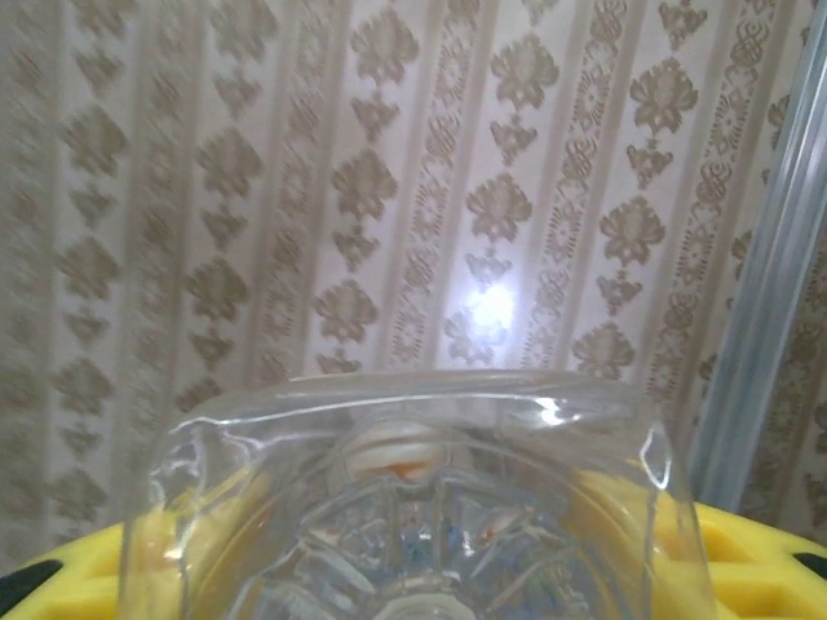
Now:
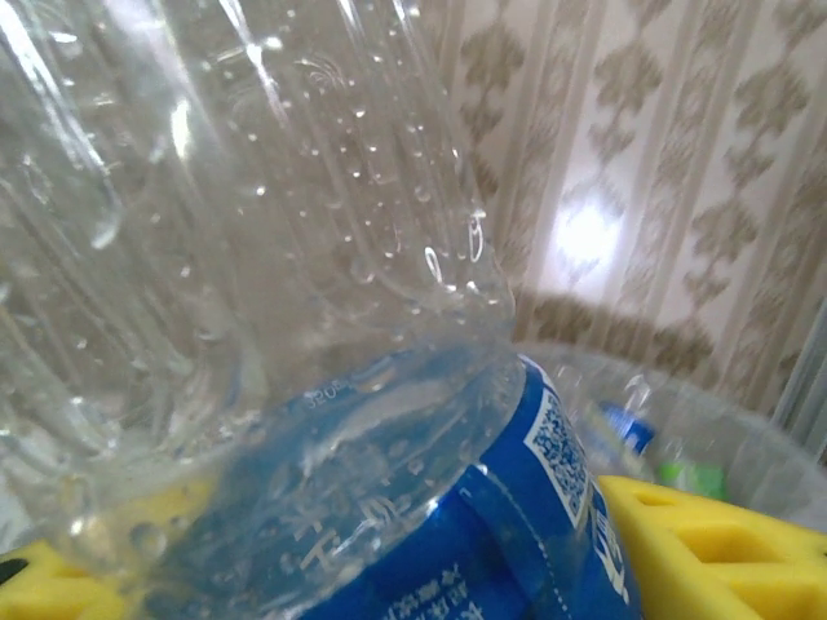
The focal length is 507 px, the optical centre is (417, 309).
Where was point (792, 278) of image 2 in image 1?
[670, 397]
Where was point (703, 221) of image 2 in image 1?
[583, 345]
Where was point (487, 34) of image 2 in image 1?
[358, 162]
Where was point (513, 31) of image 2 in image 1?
[384, 161]
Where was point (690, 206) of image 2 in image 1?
[570, 330]
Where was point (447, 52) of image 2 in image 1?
[318, 180]
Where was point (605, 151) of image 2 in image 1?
[483, 279]
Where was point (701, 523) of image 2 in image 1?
on the gripper
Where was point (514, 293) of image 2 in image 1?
hidden
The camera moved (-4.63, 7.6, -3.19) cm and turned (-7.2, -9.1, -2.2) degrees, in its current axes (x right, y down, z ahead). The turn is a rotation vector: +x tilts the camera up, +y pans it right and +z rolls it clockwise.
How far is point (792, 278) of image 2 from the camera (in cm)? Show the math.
In image 1: (670, 397)
Lens distortion: small
Corrected for the turn = (670, 397) rotated by (7.2, 9.1, 2.2) degrees = (772, 350)
Parallax in y = 350 − 278 = 72 px
Pixels from centre = 350 − 309 = 41 px
Depth = (focal length × move down − pixels from centre × move ahead) / parallax = (507 × 7.6 − 41 × (-3.19)) / 72 = (3853.2 − (-130.79)) / 72 = 3983.99 / 72 = 55.3 cm
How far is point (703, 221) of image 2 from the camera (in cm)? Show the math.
In image 1: (583, 345)
Lens distortion: small
Corrected for the turn = (583, 345) rotated by (7.2, 9.1, 2.2) degrees = (677, 290)
Parallax in y = 290 − 221 = 69 px
Pixels from centre = 290 − 309 = -19 px
Depth = (focal length × move down − pixels from centre × move ahead) / parallax = (507 × 7.6 − (-19) × (-3.19)) / 69 = (3853.2 − 60.61) / 69 = 3792.59 / 69 = 55.0 cm
